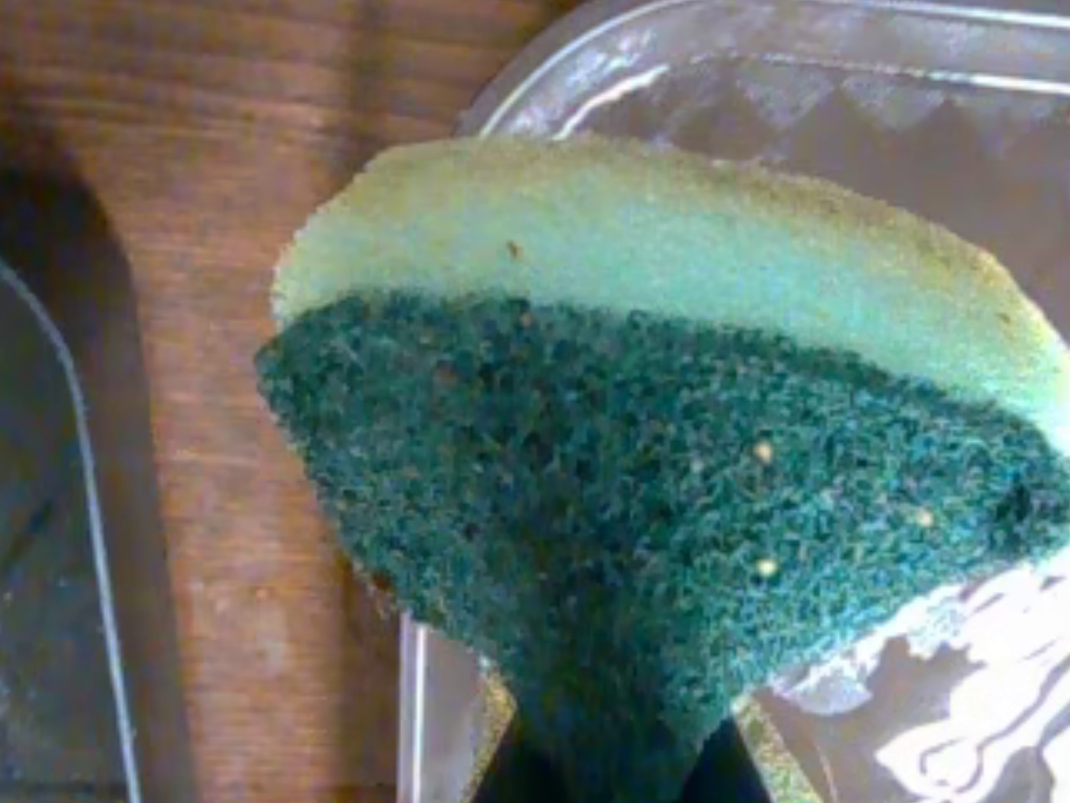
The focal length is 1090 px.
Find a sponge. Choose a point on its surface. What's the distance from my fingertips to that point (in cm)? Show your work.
Where the fingertips would meet: at (622, 719), depth: about 9.5 cm
Sponge: at (685, 411), depth: about 6.9 cm
Forward = object depth - fingertip depth = 6.9 - 9.5 = -2.6 cm
Right of the fingertips: about 0.4 cm
Down from the fingertips: about -2.9 cm
Total distance = sqrt(forward^2 + right^2 + down^2) = sqrt((-2.6)^2 + 0.4^2 + (-2.9)^2) = 3.9 cm
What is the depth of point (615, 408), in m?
0.069
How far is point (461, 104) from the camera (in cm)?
16.6
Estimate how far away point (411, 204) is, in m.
0.071
